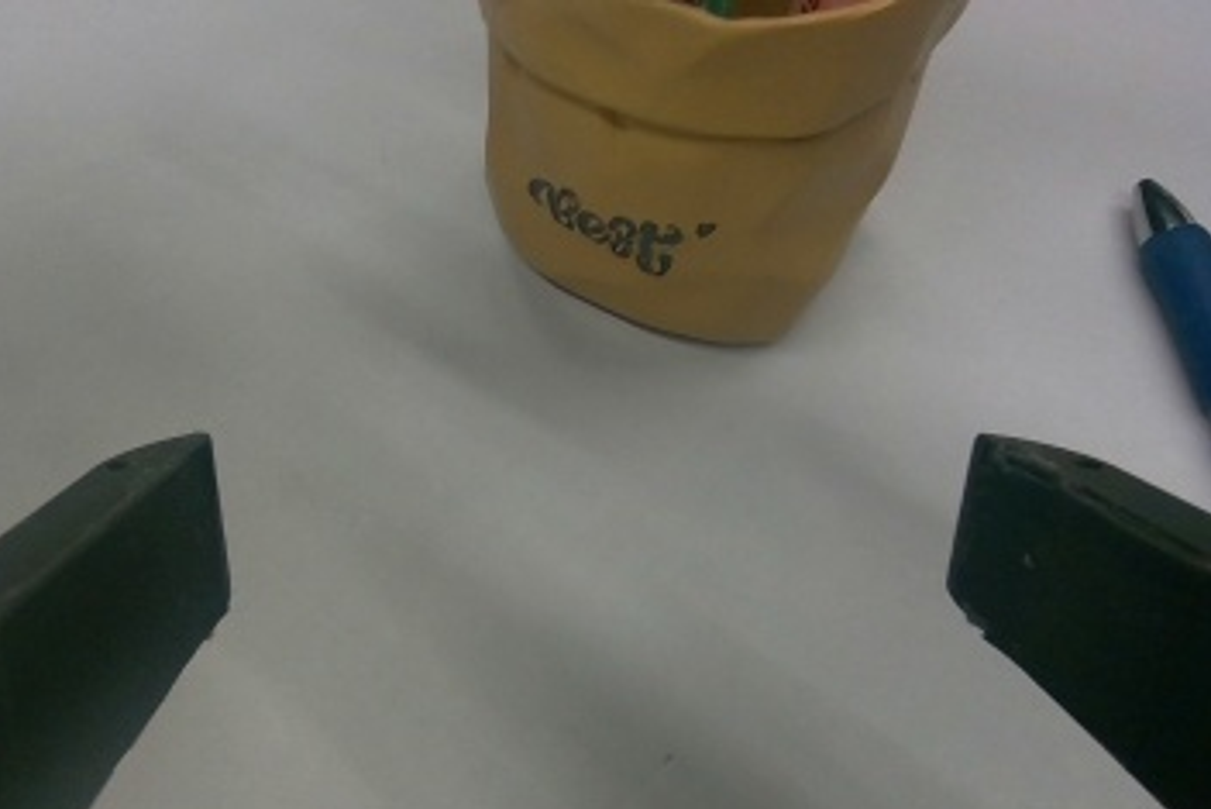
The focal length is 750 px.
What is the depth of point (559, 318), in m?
0.17
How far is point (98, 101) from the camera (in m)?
0.24
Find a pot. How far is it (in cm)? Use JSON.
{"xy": [700, 170], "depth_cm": 11.8}
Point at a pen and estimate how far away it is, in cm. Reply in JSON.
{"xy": [1198, 318], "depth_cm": 14.0}
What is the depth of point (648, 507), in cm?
14.7
